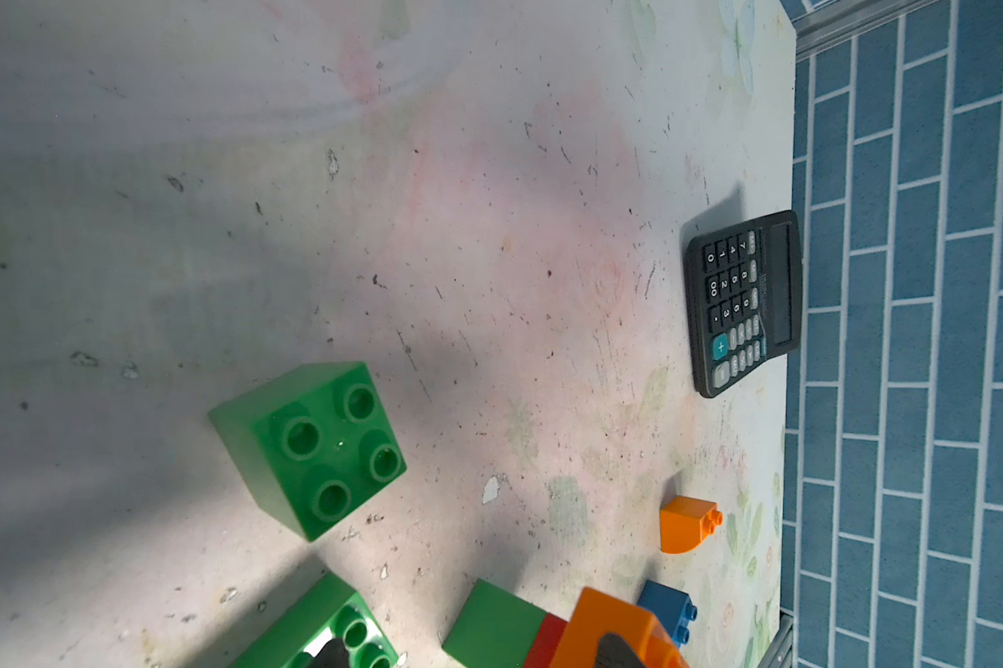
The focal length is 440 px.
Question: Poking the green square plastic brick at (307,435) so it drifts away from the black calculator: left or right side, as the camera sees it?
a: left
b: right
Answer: b

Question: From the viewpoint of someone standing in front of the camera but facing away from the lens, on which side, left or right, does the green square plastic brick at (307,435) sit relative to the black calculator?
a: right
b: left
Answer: b

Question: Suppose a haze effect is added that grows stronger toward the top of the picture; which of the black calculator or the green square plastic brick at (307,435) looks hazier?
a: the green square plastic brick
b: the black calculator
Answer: b

